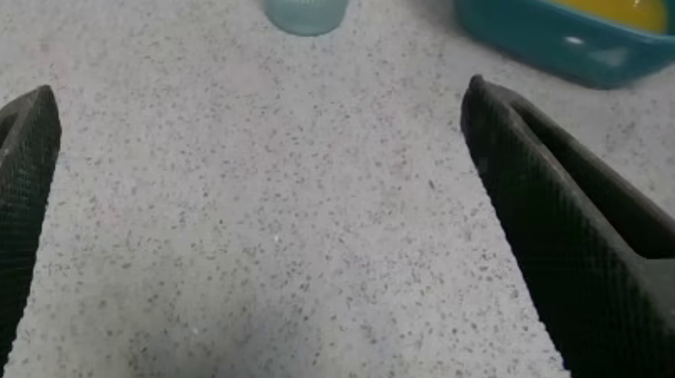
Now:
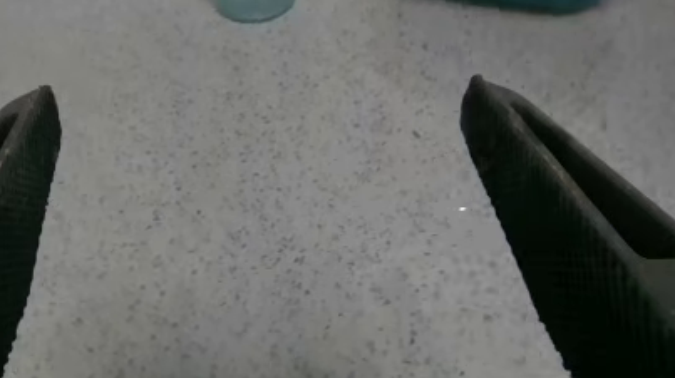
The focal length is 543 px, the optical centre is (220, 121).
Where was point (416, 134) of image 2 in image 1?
[431, 185]
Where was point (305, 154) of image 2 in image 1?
[326, 184]
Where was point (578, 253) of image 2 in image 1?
on the gripper
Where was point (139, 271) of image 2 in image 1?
[160, 268]
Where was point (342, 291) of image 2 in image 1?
[337, 323]
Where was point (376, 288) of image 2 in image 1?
[367, 326]
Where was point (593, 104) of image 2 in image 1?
hidden
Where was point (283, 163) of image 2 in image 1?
[305, 188]
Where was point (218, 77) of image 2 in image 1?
[257, 87]
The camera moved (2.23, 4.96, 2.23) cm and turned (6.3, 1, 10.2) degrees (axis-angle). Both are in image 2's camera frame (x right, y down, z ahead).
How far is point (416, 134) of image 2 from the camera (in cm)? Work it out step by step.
Same point in image 1: (431, 185)
Lens distortion: small
Corrected for the turn = (431, 185) rotated by (-6.3, -1, -10.2) degrees = (437, 207)
Parallax in y = 207 - 134 = 73 px
Pixels from centre = 207 - 121 = 86 px
Depth = (focal length * move down - pixels from centre * move ahead) / parallax = (543 * 4.96 - 86 * 2.23) / 73 = (2693.28 - 191.78) / 73 = 2501.5 / 73 = 34.3 cm
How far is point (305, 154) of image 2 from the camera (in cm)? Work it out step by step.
Same point in image 1: (326, 184)
Lens distortion: small
Corrected for the turn = (326, 184) rotated by (-6.3, -1, -10.2) degrees = (333, 226)
Parallax in y = 226 - 154 = 72 px
Pixels from centre = 226 - 121 = 105 px
Depth = (focal length * move down - pixels from centre * move ahead) / parallax = (543 * 4.96 - 105 * 2.23) / 72 = (2693.28 - 234.15) / 72 = 2459.13 / 72 = 34.2 cm
